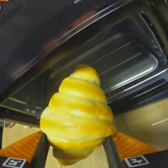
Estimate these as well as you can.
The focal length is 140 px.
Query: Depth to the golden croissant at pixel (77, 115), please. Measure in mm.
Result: 113 mm, roughly.
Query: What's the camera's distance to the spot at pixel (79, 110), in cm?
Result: Approximately 11.4 cm.
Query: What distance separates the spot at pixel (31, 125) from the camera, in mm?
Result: I'd say 285 mm.
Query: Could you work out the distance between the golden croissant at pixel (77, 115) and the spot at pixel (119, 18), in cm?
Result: My estimate is 10.4 cm.
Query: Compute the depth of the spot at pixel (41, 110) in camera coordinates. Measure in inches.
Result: Looks like 12.1 in.
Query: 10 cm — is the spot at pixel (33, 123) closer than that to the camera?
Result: nope
